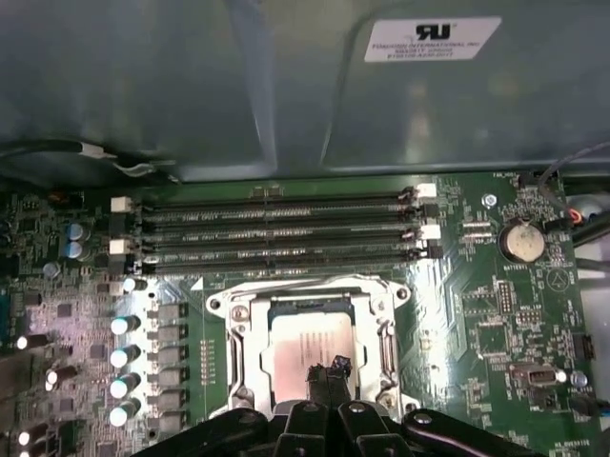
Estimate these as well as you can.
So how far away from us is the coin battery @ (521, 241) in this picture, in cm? Approximately 19.5 cm
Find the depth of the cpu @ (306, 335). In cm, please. Approximately 18.2 cm
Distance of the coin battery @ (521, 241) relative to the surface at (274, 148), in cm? Approximately 13.6 cm
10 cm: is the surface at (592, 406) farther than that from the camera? Yes
